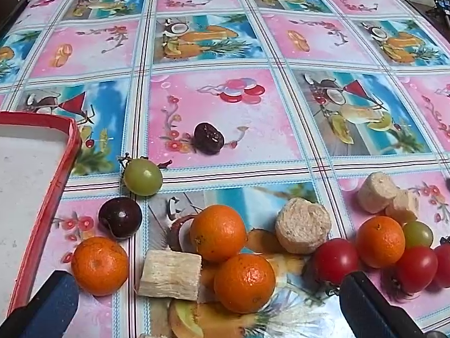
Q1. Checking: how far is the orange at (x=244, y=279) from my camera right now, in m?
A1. 0.159

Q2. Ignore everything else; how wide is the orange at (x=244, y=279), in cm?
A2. 3.4

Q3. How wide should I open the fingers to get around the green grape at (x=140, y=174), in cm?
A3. 2.8

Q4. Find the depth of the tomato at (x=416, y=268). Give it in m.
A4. 0.165

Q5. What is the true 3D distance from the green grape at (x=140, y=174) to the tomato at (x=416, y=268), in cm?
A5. 19.6

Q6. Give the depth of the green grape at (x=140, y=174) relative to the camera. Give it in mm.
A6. 209

